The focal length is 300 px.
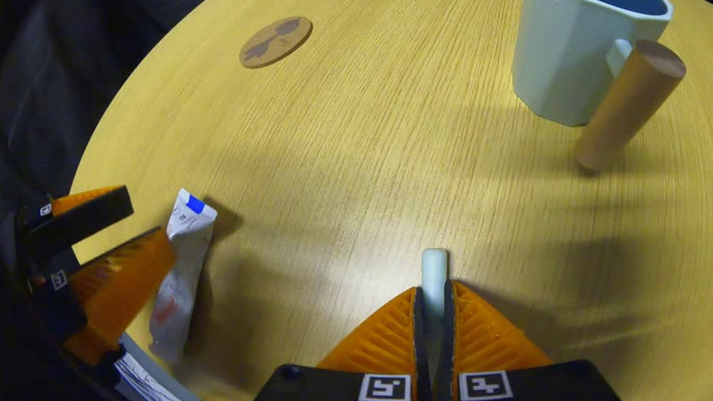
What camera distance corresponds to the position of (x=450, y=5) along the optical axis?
0.699 feet

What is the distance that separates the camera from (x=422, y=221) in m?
0.16

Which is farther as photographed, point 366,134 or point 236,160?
point 236,160

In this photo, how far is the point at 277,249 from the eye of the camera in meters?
0.18

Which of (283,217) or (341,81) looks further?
(341,81)

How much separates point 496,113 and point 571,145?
54 millimetres

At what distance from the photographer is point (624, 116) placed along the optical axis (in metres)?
0.07

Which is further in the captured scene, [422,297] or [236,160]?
[236,160]

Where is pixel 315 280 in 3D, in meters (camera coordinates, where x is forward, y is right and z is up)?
(0.170, -0.026, -0.053)

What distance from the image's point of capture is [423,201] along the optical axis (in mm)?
163

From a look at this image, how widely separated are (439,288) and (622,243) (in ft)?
0.36

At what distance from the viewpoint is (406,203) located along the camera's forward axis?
0.543 ft

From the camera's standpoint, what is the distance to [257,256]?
0.617 ft

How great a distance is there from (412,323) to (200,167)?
22.0 cm

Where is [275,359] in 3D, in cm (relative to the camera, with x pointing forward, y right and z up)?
(16.3, -6.0, -11.7)

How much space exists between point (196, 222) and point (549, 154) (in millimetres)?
234

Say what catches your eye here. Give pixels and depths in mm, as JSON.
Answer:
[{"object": "toothbrush", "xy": [432, 275], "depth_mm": 141}, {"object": "cup", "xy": [581, 39], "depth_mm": 84}]

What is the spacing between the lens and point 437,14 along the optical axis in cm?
21.2
